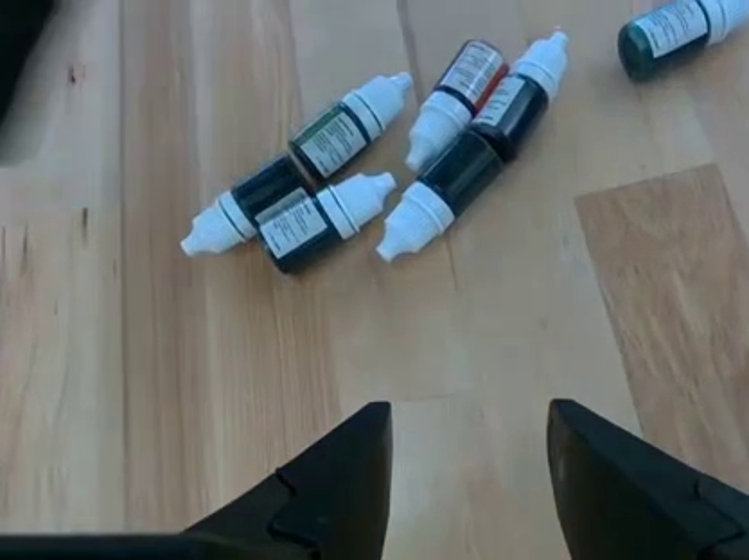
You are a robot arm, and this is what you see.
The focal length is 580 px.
1. Width of the small vial at (478, 69) greater than 40 millimeters? Return a boolean.
false
2. Determine the physical width of the white cap at (419, 221).
Roughly 14 millimeters.
3. i need the depth for the white cap at (419, 221)
The camera is 184 millimeters from the white cap at (419, 221).
